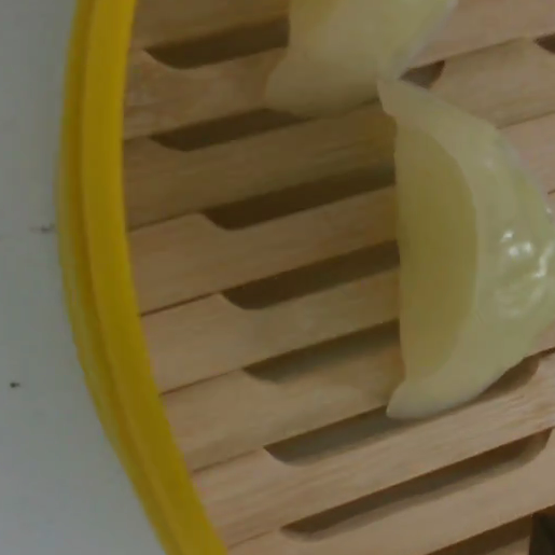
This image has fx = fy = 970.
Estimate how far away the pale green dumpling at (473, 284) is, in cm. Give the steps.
Actual size ≈ 4.8 cm
Edge pixels: (469, 114), (476, 394)
Size in the image = √((476 - 469)² + (394 - 114)²) = 280 px
Depth = focal length · actual size / size in the image = 970 · 4.8 / 280 = 16.6 cm
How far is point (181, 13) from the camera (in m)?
0.163
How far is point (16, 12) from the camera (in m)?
0.184
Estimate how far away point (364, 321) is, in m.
0.168
